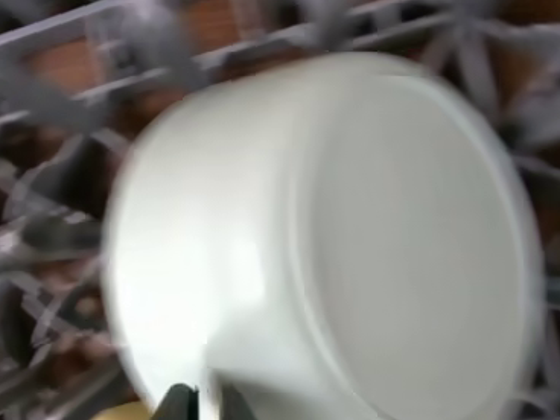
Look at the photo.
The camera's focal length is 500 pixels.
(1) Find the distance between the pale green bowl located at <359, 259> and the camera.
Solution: The distance between the camera and the pale green bowl located at <359, 259> comes out to 10.3 cm.
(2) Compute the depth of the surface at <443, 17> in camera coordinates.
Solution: Measured from the camera, the surface at <443, 17> is 20.2 cm away.
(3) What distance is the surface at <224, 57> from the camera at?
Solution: The photo places the surface at <224, 57> at a depth of 20.4 cm.
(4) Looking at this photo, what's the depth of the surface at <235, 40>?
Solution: Measured from the camera, the surface at <235, 40> is 21.2 cm away.
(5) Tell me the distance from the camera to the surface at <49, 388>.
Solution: In this image, the depth of the surface at <49, 388> is roughly 20.8 cm.
